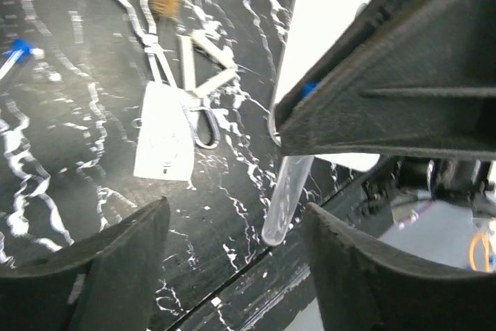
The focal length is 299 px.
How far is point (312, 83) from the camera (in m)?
0.12
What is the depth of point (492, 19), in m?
0.09
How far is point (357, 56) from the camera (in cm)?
10.2
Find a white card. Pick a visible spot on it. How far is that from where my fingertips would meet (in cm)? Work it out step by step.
Where the fingertips would meet: at (233, 204), depth ≈ 14.9 cm
White card: at (164, 141), depth ≈ 31.0 cm
Forward = object depth - fingertip depth = 31.0 - 14.9 = 16.1 cm
Right of the fingertips ≈ -7.5 cm
Down from the fingertips ≈ -4.5 cm
Distance = √(forward² + right² + down²) = √(16.1² + (-7.5)² + (-4.5)²) = 18.3 cm
